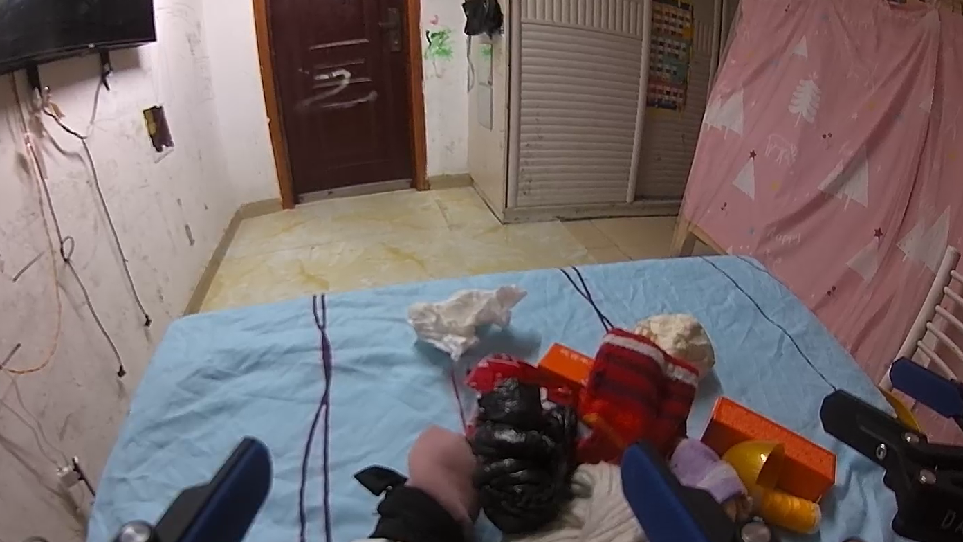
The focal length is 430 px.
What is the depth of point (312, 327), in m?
0.299
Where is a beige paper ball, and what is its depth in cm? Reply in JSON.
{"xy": [681, 337], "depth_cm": 23.5}
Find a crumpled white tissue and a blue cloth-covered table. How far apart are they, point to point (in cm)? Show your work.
Crumpled white tissue: pixel (463, 316), depth ≈ 26.9 cm
Blue cloth-covered table: pixel (245, 392), depth ≈ 24.9 cm
Offset in the image plane ≈ 14.7 cm
Depth offset = 26.9 - 24.9 = 2.0 cm
Distance = √(offset in the image plane² + depth offset²) = √(14.7² + 2.0²) = 14.8 cm
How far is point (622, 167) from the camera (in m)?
2.041
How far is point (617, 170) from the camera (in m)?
2.051
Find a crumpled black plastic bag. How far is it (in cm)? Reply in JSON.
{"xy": [526, 455], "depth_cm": 14.9}
